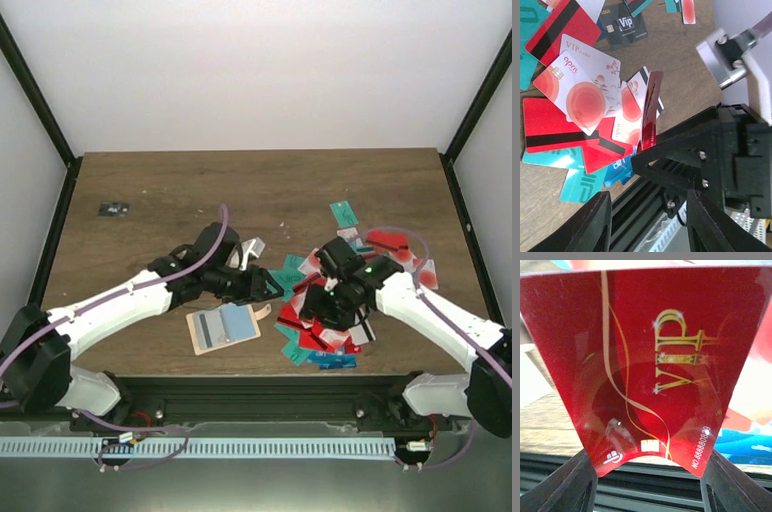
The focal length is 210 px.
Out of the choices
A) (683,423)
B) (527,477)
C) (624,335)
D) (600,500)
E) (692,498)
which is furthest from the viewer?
(527,477)

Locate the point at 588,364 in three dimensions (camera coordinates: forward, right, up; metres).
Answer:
(0.053, -0.015, 0.006)

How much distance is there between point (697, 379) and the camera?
0.06 metres

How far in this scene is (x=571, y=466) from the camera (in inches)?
2.87

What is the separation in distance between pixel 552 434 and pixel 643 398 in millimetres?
206

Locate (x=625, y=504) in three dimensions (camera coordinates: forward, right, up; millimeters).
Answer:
(250, -25, -146)

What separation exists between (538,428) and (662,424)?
0.21 meters

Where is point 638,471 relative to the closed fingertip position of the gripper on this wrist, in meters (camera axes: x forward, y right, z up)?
(0.126, -0.009, -0.059)

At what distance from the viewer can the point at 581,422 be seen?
2.60 inches

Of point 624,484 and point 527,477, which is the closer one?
point 624,484

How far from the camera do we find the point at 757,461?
0.16m

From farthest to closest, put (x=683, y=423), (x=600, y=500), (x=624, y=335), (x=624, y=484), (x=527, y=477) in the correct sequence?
(x=527, y=477) → (x=600, y=500) → (x=624, y=484) → (x=683, y=423) → (x=624, y=335)

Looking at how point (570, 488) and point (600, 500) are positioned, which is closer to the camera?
point (570, 488)

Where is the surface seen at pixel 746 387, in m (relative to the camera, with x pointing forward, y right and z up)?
(0.130, 0.064, -0.001)

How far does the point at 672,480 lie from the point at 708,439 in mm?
156

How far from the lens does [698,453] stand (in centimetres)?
8.1

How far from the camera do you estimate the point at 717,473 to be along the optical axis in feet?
0.25

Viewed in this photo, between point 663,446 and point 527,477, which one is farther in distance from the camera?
point 527,477

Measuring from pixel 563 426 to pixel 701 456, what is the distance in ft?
0.58

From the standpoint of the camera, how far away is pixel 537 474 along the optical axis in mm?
291

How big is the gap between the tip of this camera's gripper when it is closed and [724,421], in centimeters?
7.6

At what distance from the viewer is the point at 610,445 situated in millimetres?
79

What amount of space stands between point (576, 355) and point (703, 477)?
7.9 cm

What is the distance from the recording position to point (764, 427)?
142 millimetres

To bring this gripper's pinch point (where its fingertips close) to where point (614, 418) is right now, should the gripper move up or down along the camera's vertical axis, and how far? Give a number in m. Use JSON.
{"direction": "up", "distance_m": 0.024}

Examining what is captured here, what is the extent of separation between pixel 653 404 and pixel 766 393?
97 millimetres

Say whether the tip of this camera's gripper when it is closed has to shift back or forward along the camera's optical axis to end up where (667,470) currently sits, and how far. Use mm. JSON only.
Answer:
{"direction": "forward", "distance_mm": 109}
